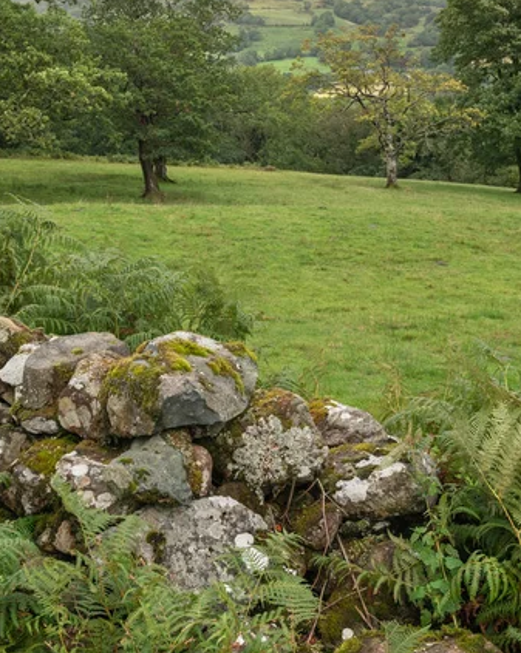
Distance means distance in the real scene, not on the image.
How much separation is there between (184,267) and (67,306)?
38.9ft

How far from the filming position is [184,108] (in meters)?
34.6

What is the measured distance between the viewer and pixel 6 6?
89.7 ft

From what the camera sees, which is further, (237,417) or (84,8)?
(84,8)

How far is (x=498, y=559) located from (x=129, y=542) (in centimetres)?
209

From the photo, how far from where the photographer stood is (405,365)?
12.6m

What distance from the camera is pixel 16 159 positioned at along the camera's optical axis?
44.6m

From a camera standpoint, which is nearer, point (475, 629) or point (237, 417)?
point (475, 629)

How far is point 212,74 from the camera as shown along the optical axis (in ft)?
122

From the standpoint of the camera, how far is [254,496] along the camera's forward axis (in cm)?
439

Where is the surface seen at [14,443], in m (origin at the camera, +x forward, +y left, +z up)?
(4.61, 1.69, -0.80)

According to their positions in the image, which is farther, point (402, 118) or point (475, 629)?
point (402, 118)

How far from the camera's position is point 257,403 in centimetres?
476

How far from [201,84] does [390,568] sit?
34.8 meters

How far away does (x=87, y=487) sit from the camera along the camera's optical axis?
13.1ft

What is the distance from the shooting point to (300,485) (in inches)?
180

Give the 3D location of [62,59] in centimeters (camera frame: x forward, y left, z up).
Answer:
(2877, 871, 1178)

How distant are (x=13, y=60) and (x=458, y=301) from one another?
784 inches

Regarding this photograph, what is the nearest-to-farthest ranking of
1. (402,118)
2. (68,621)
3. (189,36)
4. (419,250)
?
(68,621) → (419,250) → (189,36) → (402,118)

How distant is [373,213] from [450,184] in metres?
24.7

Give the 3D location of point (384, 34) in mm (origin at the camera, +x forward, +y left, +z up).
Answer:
(41956, -7867, 18580)

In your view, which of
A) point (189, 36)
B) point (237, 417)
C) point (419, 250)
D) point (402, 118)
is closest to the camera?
point (237, 417)

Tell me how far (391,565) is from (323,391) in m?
6.77
